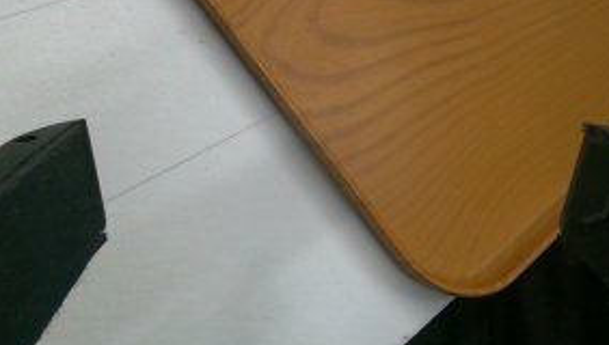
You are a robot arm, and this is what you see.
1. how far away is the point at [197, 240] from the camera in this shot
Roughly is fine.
Close to 17 cm.
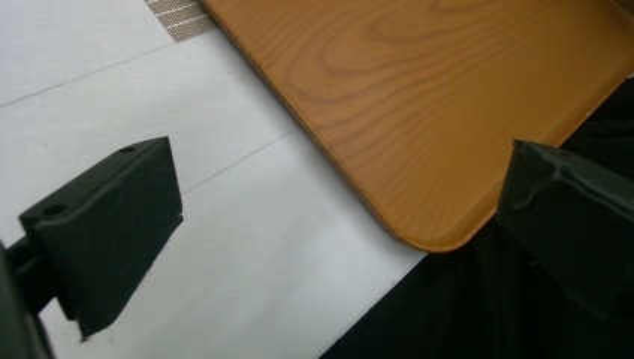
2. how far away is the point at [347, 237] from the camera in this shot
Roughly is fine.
Close to 18 cm.
